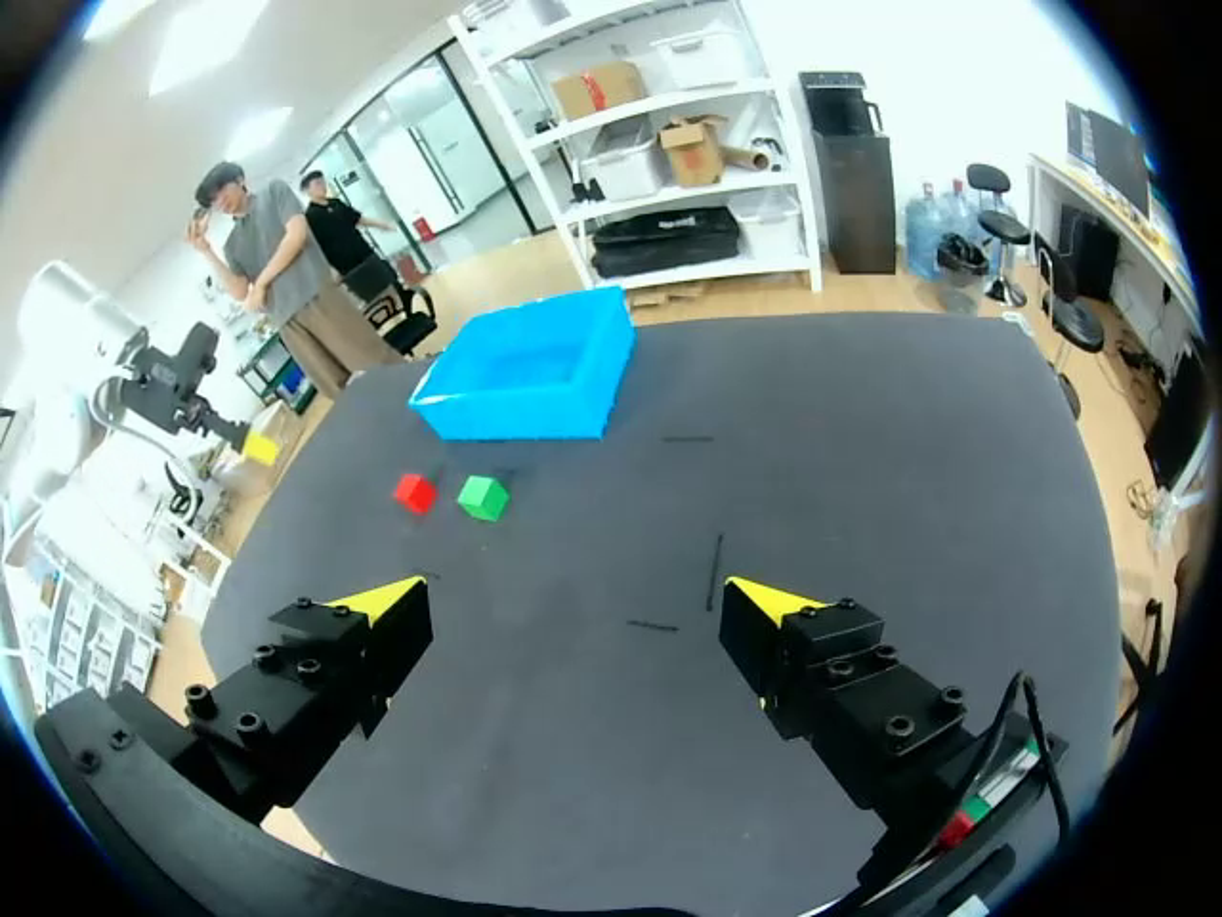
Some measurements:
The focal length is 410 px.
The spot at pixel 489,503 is 19 millimetres above the table.
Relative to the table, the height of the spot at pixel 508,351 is 21 millimetres.
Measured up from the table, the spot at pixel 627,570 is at 0 millimetres.
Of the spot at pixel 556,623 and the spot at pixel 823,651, the spot at pixel 556,623 is lower.
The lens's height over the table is 265 millimetres.
